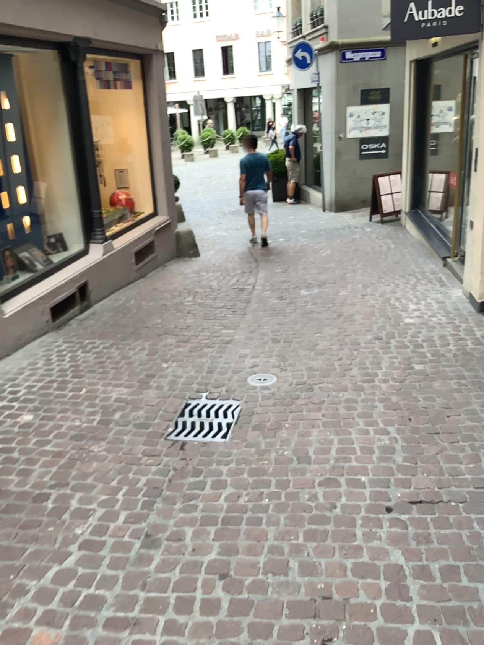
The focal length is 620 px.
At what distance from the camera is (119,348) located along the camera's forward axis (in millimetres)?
4985

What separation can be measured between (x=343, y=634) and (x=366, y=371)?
2425mm

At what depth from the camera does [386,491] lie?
282 centimetres

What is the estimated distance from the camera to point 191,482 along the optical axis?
9.96 feet

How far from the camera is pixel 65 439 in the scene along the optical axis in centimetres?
351

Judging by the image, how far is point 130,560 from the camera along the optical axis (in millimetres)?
2470

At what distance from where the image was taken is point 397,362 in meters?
4.40

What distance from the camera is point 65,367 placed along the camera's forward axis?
4.57 meters

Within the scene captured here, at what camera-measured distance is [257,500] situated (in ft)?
9.33

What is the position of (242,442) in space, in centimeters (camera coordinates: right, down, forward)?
(1, 67, 343)

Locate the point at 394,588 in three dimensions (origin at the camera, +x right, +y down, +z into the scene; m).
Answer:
(0.55, 0.96, 2.21)

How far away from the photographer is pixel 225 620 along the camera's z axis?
2126 millimetres

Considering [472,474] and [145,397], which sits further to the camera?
[145,397]

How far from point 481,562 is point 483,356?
2330 mm

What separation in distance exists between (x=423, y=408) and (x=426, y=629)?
1.76m

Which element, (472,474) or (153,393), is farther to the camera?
(153,393)

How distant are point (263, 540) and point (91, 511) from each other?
2.70 ft

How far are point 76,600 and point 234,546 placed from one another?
2.12 ft

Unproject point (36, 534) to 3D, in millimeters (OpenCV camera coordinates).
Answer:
(-888, 917, 2642)

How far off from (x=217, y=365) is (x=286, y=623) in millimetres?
2638
